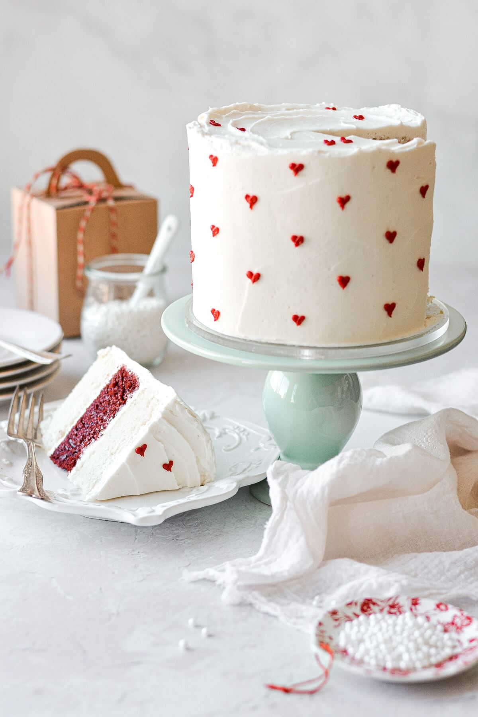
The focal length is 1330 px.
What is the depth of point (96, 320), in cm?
121.5
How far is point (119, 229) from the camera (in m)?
1.32
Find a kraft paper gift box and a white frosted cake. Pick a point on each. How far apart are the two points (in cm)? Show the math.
Kraft paper gift box: pixel (61, 239), depth ≈ 128.1 cm
White frosted cake: pixel (310, 222), depth ≈ 84.5 cm
Difference in the image plane ≈ 21.8 cm
Depth difference = 128.1 - 84.5 = 43.6 cm
Distance = sqrt(difference in the image plane^2 + depth difference^2) = sqrt(21.8^2 + 43.6^2) = 48.7 cm
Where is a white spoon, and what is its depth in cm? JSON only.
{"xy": [156, 256], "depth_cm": 121.9}
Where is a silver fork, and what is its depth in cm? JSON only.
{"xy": [29, 441], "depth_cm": 95.9}
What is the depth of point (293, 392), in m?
0.94
